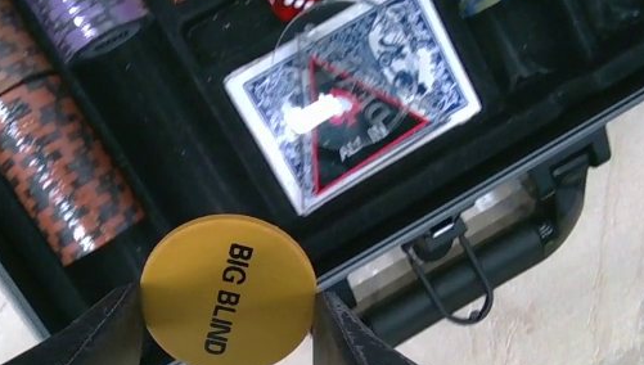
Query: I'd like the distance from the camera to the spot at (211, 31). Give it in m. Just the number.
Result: 0.238
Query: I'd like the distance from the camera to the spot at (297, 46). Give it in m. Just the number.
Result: 0.228
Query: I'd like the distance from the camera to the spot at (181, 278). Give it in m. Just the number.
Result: 0.136
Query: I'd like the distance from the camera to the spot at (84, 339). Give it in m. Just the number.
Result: 0.097
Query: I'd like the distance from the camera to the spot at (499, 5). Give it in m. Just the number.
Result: 0.255
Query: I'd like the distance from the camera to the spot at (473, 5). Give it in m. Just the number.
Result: 0.233
